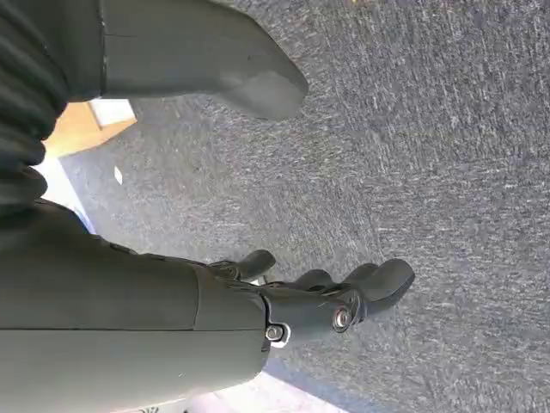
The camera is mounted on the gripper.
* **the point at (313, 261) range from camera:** 37.9 in
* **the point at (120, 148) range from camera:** 64.7 in
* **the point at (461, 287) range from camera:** 26.1 in
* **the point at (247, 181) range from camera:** 40.7 in
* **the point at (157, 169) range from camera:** 57.0 in
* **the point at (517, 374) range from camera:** 25.2 in
